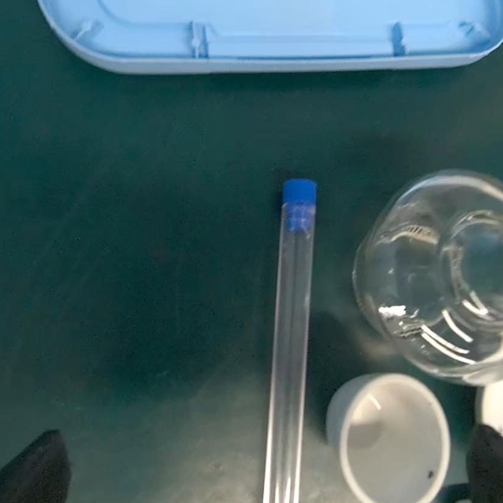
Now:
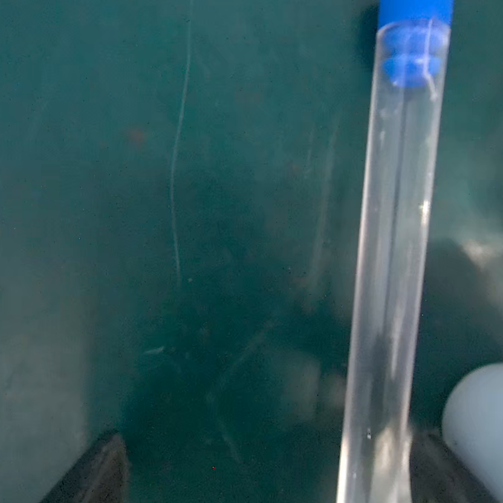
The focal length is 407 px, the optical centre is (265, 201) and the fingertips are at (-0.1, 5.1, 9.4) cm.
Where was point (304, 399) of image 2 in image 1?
[250, 393]
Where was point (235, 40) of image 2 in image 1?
[212, 207]
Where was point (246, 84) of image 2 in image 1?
[217, 229]
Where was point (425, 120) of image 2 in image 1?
[306, 248]
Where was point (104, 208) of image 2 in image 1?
[141, 292]
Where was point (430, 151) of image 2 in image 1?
[309, 263]
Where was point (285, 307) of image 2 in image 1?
[238, 346]
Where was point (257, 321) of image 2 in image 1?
[222, 353]
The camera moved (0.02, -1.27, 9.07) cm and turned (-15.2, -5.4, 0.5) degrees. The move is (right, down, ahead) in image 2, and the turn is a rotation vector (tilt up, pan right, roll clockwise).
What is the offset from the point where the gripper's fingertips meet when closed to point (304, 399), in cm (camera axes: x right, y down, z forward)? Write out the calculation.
In image 1: (250, 393)
Lens distortion: small
With the camera's turn undone = (250, 393) rotated by (15.2, 5.4, -0.5) degrees = (289, 273)
Shift in y = 273 − 399 = -126 px
Pixels from centre = 273 − 201 = 72 px
Depth = (focal length × move down − pixels from centre × move ahead) ÷ shift = (407 × (-1.27) − 72 × 9.07) ÷ (-126) = (-516.89 − 653.04) ÷ (-126) = -1169.93 ÷ (-126) = 9.3 cm
Right of the camera ≈ 0.9 cm
Down from the camera ≈ 4.2 cm
From the fingertips = (right, down, depth) − fingertips = (0.9, 4.2, 9.3) − (-0.1, 5.1, 9.4) = (1.0, -0.9, -0.1) cm
Would the fingertips close on that exact spot? yes
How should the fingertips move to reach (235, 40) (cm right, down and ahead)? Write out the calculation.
In image 1: (212, 207)
Lens distortion: small, but non-square pixels can throw off triangulation
Depth by eye ≈ 9.3 cm
Right of the camera ≈ -0.7 cm
Down from the camera ≈ -3.4 cm
From the fingertips = (right, down, depth) − fingertips = (-0.7, -3.4, 9.3) − (-0.1, 5.1, 9.4) = (-0.6, -8.5, -0.1) cm
Would the fingertips close on that exact spot? no
